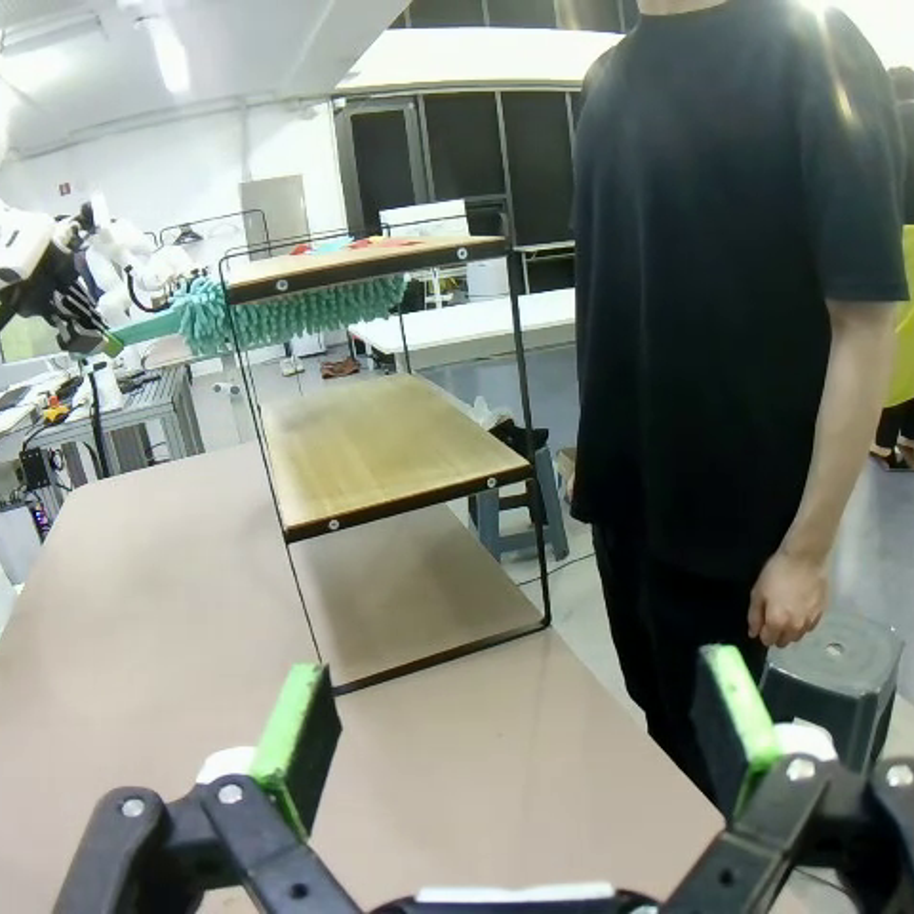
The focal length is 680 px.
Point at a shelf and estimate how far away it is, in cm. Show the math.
Pixel: (379, 452)
Edges: (270, 475), (474, 420)
Span in the image = sqrt((474 - 270)^2 + (475 - 420)^2) = 211 px
Physical span ≈ 20.2 cm
Depth = focal length * physical span / span in the image = 680 * 20.2 / 211 = 65.1 cm
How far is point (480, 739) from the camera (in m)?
0.49
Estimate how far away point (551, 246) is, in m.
7.39
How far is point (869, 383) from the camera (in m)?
0.52
